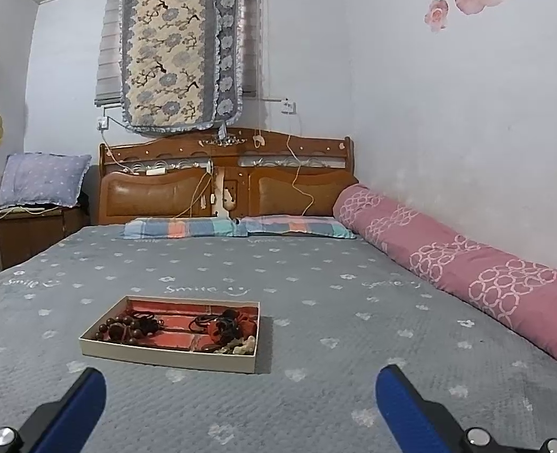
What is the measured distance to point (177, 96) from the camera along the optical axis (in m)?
2.08

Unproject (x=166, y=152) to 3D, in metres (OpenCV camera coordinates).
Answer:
(-0.765, -0.533, 2.157)

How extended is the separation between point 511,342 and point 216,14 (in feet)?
8.26

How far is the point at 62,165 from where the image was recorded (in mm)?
1853

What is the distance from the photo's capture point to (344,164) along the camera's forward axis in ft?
7.78

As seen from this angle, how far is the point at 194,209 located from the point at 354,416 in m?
1.83

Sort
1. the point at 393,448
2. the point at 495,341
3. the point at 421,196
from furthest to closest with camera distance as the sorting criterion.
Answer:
the point at 421,196
the point at 495,341
the point at 393,448

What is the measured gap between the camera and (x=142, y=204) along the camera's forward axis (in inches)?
79.43

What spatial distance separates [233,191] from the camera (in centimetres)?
215.2

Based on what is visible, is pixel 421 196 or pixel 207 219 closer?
pixel 421 196

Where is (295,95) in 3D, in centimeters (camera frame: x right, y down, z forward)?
(14.3, -96.6, 228.3)

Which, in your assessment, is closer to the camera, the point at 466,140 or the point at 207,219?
the point at 466,140

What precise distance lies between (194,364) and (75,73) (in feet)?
8.23

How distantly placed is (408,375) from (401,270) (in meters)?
0.75

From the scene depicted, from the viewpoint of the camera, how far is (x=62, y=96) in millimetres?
1996

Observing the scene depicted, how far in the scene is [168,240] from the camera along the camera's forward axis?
63.28 inches

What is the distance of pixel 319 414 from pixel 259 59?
234.0 centimetres

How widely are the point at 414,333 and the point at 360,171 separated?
173.7 cm

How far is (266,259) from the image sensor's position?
1304 mm

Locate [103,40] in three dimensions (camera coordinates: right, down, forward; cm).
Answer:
(-125.1, -148.1, 195.3)

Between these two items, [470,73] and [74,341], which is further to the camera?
[470,73]

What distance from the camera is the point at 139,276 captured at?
3.325ft

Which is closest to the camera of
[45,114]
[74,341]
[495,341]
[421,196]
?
[74,341]
